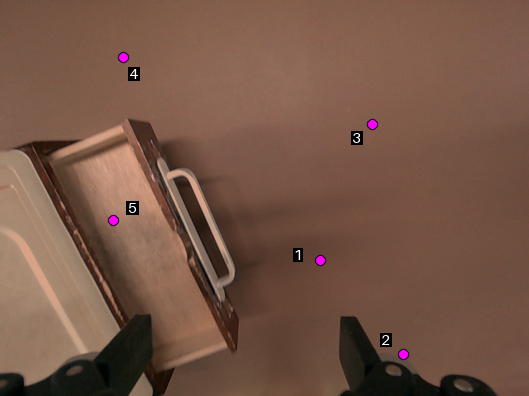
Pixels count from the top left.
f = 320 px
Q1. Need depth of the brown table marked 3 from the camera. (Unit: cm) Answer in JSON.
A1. {"answer_cm": 56.4}

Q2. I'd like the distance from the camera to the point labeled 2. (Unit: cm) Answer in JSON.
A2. {"answer_cm": 68.3}

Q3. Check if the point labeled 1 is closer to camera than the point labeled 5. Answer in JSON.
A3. {"answer": false}

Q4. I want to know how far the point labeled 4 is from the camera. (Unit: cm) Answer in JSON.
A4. {"answer_cm": 53.4}

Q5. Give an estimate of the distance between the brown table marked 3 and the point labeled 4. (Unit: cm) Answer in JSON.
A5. {"answer_cm": 44.0}

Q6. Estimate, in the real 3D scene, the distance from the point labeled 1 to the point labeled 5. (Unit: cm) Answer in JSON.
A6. {"answer_cm": 38.0}

